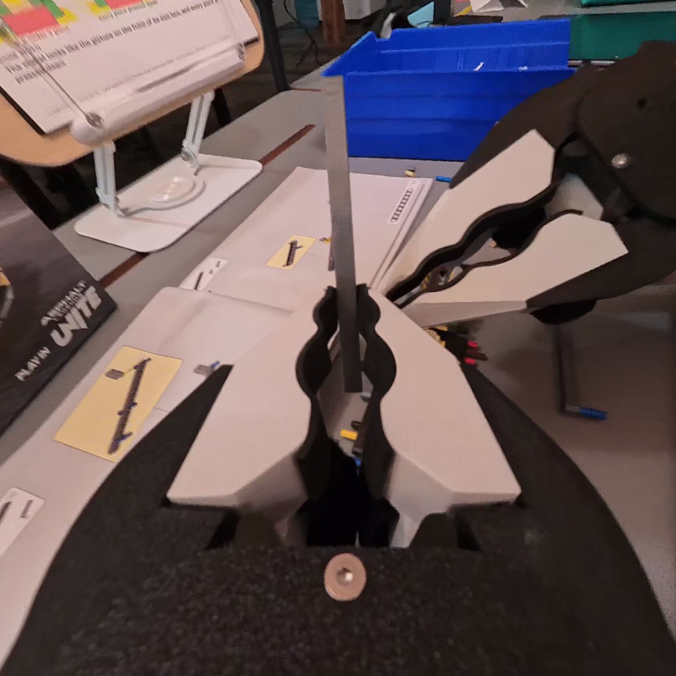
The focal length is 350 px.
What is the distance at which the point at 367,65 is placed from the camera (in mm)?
531

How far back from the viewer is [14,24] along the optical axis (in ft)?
0.901

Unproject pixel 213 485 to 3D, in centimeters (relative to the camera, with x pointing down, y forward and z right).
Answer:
(2.8, 6.7, -2.3)

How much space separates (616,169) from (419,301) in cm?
8.9

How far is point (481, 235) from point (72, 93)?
356mm

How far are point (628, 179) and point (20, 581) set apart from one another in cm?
36.2

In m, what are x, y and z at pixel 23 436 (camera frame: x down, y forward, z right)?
(0.073, 0.273, -0.234)

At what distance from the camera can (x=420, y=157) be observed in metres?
0.465

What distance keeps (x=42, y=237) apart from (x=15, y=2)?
0.178m

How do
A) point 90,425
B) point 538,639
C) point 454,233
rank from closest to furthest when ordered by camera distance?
point 538,639
point 454,233
point 90,425

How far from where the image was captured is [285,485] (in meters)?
0.068

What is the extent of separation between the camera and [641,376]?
0.231 metres

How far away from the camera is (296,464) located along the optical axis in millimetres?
71

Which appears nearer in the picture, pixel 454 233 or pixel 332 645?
pixel 332 645

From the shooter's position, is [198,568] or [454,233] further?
[454,233]

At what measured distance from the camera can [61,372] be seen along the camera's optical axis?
1.016ft

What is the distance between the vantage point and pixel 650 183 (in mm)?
125

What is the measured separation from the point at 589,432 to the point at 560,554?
0.202 m

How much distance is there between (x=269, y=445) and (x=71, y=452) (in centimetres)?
25.9

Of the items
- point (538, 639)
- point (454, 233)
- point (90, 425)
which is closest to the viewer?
point (538, 639)

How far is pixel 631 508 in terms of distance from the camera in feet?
0.608

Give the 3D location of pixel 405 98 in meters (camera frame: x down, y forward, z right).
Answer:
(-0.287, 0.411, 0.082)
